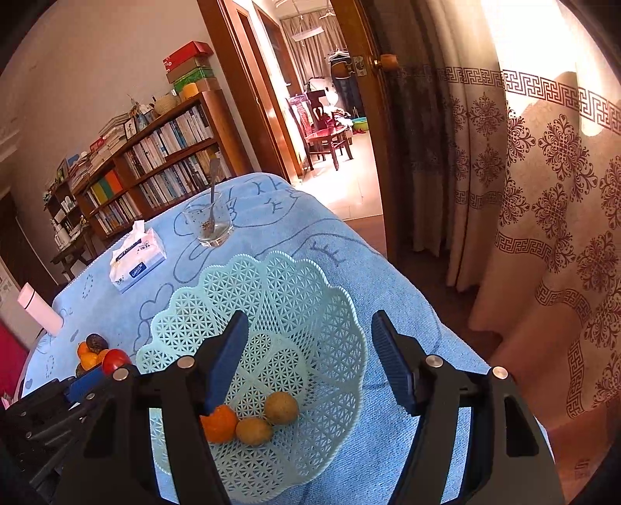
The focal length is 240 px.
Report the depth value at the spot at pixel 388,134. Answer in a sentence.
It's 0.591 m away.
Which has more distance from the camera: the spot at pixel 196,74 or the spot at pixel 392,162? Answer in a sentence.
The more distant is the spot at pixel 196,74.
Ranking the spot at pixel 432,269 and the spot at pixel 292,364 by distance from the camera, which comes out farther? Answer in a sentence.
The farther one is the spot at pixel 432,269.
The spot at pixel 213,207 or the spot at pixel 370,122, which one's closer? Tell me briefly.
The spot at pixel 213,207, by the look of it.
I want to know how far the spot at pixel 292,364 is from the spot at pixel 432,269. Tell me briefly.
1.027 m or so.
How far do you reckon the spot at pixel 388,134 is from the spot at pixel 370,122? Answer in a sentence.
It comes to 0.082 m.
